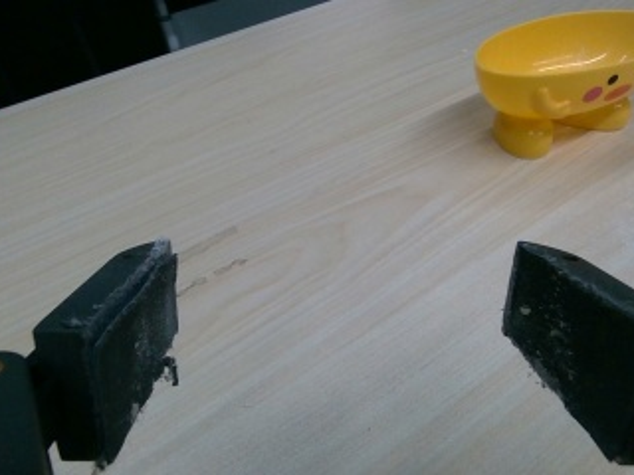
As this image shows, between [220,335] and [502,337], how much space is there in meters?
0.128

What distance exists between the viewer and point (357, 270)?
225 millimetres

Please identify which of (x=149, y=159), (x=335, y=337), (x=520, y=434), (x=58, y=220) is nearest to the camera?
(x=520, y=434)

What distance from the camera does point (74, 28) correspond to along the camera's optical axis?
977 millimetres

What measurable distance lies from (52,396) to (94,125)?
1.169ft

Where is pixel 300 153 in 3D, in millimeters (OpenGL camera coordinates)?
(-12, 60, -304)

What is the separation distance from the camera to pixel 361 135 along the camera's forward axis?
0.311 m

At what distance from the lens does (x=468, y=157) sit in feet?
0.925

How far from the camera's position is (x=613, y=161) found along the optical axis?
0.265m

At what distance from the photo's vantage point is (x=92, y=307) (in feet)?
0.224

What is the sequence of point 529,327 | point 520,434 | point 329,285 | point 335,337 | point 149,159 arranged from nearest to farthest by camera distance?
point 529,327, point 520,434, point 335,337, point 329,285, point 149,159

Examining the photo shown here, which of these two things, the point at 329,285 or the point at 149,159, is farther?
the point at 149,159

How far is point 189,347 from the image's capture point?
20.1 cm

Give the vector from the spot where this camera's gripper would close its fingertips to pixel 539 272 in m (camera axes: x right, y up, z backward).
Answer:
(0.039, 0.001, 0.025)

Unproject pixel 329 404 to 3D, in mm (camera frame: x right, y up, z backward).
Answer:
(5, -69, -177)

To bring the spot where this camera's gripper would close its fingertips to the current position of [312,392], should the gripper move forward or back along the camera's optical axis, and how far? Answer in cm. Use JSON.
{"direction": "forward", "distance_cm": 6.7}

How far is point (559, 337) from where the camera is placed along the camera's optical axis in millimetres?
84

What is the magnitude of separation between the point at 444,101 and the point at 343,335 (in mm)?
219

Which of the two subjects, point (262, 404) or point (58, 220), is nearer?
point (262, 404)

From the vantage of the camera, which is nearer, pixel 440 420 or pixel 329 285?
pixel 440 420

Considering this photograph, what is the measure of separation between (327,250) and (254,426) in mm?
99

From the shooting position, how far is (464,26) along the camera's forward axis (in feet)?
1.428

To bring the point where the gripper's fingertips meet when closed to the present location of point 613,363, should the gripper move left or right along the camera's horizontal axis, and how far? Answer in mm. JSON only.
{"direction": "right", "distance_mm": 43}

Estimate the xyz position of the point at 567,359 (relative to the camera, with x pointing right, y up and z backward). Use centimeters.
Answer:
(4.8, -2.3, -8.3)

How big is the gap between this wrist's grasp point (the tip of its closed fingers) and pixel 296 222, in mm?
143

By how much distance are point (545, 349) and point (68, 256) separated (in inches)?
10.05

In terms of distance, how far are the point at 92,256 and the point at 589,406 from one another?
0.251 m
